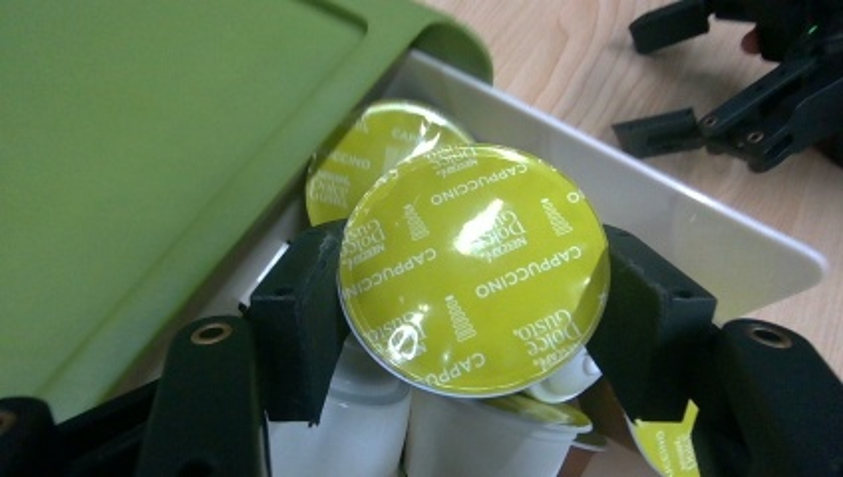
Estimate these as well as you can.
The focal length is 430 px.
Drawing a vertical line through the green lid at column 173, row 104, how many of the yellow-lidded coffee capsule at column 472, row 279 and the green lid lie strictly to its left in the picture: none or one?
[A] none [B] one
A
To wedge a folded napkin into the gap between the green lid and the yellow-lidded coffee capsule at column 472, row 279, which side of the green lid should it go against, from the camera's view: left or right?
[A] left [B] right
B
